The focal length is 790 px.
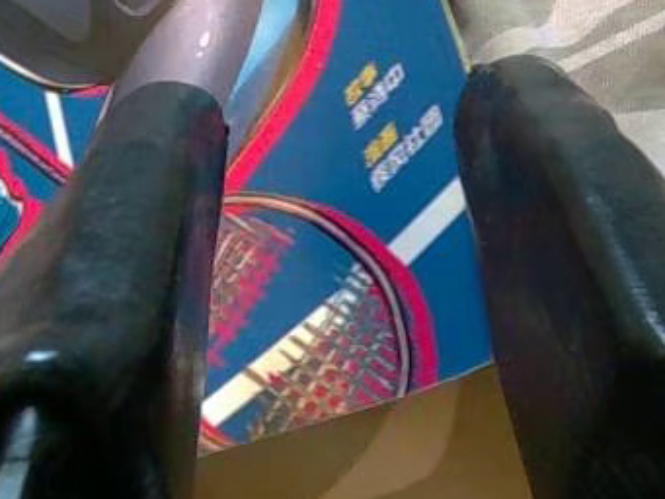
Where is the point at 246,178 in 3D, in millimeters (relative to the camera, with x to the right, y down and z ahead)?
(-15, -12, 131)

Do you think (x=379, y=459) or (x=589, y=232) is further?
(x=379, y=459)

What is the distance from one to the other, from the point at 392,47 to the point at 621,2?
37mm

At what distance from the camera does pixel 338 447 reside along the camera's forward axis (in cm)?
13.4

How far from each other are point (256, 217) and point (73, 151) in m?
0.043

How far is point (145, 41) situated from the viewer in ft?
0.470

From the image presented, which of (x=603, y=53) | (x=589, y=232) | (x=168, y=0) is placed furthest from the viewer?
(x=168, y=0)

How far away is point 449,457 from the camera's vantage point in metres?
0.131

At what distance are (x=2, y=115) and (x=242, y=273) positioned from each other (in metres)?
0.064

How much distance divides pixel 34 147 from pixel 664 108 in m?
0.114

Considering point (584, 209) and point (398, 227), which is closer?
point (584, 209)

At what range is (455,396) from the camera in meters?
0.127

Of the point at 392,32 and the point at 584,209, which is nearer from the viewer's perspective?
the point at 584,209

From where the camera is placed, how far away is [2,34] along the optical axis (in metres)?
0.155

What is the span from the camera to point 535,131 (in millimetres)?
89

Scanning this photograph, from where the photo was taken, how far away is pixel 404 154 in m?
0.125

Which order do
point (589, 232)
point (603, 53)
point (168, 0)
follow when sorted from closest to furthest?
point (589, 232)
point (603, 53)
point (168, 0)

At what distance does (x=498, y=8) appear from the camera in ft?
0.403

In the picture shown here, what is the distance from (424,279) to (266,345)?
28mm

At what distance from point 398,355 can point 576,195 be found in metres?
0.060

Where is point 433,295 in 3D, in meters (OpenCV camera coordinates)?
(0.016, 0.007, 0.122)

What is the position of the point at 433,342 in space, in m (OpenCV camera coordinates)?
(0.015, 0.014, 0.122)

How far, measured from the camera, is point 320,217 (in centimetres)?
12.8
